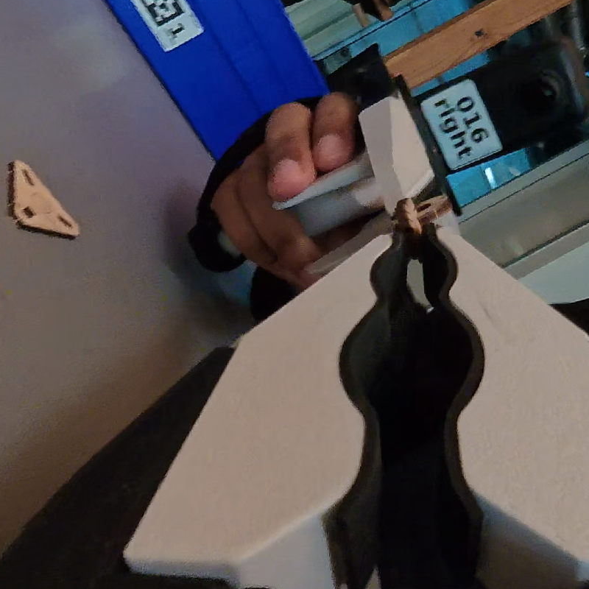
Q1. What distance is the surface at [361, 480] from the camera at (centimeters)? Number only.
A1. 7.3

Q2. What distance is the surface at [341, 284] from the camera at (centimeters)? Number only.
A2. 11.1

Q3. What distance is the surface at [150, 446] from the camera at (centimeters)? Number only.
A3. 8.3

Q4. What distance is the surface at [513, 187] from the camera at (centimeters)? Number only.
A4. 405.5

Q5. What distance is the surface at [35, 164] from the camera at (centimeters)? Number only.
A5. 23.5

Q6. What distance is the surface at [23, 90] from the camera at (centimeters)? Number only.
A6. 25.7

